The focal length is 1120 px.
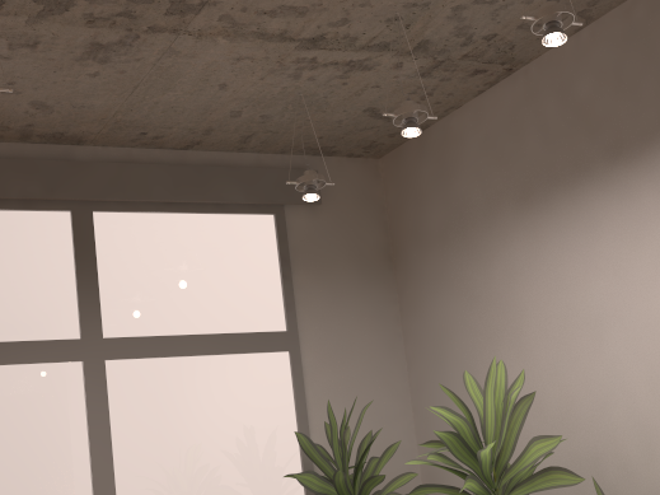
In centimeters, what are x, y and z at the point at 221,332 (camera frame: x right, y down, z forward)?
(-51, 40, 530)

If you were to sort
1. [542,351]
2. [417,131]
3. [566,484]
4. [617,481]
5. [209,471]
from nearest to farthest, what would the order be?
[566,484] → [417,131] → [617,481] → [542,351] → [209,471]

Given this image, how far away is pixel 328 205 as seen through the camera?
5750 mm

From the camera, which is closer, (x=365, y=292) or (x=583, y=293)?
(x=583, y=293)

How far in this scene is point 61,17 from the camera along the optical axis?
12.8 ft

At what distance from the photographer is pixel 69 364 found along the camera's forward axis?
194 inches

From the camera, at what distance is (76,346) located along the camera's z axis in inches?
195

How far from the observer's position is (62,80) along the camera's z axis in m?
4.45

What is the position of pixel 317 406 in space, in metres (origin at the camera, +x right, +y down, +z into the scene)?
(-0.06, 0.77, 5.43)

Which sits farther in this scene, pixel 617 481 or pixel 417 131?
pixel 617 481

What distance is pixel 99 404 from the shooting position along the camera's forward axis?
4935 millimetres

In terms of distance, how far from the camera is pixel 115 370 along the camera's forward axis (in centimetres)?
501

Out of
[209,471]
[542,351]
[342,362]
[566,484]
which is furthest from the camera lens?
[342,362]

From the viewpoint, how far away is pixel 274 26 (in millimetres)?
4179

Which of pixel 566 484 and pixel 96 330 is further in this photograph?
pixel 96 330

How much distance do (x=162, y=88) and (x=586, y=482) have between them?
2362 mm

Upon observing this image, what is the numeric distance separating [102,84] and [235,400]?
1.61 meters

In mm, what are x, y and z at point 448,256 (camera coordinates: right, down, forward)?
(567, 45, 5392)

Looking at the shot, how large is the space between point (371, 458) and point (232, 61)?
1.89 metres

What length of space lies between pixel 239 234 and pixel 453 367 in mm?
1214

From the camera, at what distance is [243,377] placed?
5289 millimetres

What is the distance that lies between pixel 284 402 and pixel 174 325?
649 mm

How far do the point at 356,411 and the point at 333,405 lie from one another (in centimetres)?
13
